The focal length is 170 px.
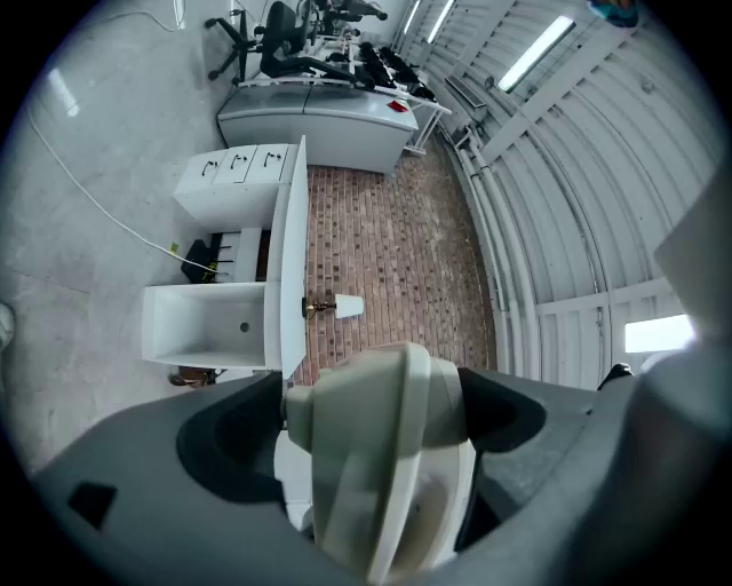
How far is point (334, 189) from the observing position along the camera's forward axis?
1.356 meters

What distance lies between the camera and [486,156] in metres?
1.558

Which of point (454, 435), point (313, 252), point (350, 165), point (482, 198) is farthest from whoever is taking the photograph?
point (482, 198)

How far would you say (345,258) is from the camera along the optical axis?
1.267 meters

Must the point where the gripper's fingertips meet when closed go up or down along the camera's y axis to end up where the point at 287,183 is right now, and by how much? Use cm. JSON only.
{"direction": "up", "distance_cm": 56.0}

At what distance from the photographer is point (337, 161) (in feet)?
4.215

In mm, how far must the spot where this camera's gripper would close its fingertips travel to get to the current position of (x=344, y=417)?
50

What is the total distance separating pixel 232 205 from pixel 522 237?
2.469 m

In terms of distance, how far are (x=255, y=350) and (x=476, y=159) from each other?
274.1 centimetres

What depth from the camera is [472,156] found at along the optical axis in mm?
1555

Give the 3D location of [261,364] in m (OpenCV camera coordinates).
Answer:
(-0.398, 0.279, 0.558)

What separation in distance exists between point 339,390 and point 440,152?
2814 millimetres

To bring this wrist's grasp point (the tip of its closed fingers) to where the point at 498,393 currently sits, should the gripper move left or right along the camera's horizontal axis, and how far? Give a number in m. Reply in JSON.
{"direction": "right", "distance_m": 0.042}

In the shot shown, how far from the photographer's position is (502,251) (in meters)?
1.372

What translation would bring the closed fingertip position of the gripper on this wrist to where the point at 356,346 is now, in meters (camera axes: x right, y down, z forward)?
(-0.087, 0.338, 1.057)

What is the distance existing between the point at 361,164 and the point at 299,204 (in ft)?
2.938

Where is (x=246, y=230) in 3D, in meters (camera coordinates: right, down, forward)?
(-0.824, -0.406, 1.000)

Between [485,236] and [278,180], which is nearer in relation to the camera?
[278,180]

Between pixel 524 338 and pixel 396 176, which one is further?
pixel 396 176

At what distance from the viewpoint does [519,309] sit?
128.7cm

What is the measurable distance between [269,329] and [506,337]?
1.876 metres

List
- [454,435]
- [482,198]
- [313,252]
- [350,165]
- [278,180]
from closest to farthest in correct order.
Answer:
1. [454,435]
2. [278,180]
3. [313,252]
4. [350,165]
5. [482,198]

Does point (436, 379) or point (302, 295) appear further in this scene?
point (302, 295)

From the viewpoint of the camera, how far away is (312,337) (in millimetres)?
1106

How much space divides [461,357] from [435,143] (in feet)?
8.905

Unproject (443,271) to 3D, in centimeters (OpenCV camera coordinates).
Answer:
(67.5, -16.4, 146.3)

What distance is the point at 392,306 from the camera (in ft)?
4.216
